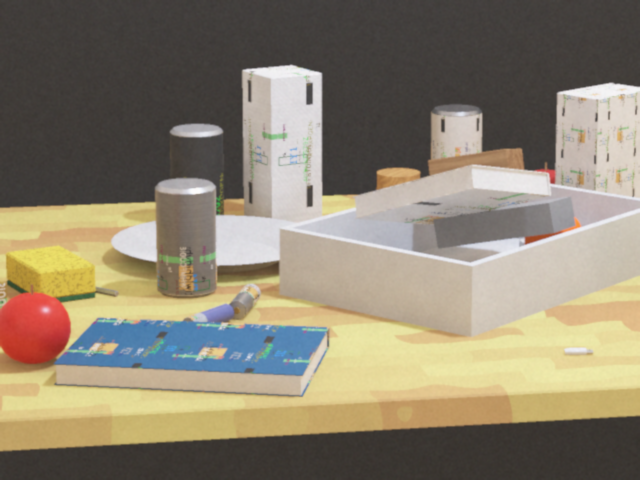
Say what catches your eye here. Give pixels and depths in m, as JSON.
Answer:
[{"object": "block", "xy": [505, 223], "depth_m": 2.311}, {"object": "can", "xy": [186, 238], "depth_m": 2.255}]

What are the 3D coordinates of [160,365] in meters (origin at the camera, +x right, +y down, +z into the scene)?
(-0.150, 0.118, 1.962)

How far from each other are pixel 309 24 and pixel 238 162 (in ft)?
0.70

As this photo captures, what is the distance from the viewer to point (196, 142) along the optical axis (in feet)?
8.42

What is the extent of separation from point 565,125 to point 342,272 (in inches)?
16.73

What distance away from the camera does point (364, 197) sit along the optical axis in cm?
229.9

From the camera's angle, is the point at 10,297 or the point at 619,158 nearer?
the point at 10,297

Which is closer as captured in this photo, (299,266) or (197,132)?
(299,266)

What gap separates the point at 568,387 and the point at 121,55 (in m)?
1.05

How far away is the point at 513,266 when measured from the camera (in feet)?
7.11

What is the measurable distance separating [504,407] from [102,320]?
43.2 cm

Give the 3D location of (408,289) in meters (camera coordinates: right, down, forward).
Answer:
(0.092, 0.052, 2.171)

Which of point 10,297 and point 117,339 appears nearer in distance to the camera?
point 117,339

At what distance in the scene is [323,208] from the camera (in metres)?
2.71

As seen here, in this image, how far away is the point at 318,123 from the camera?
2572mm

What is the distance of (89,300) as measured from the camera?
2268mm

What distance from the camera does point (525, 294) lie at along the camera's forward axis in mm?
2194

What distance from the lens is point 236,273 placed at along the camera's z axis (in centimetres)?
238.1
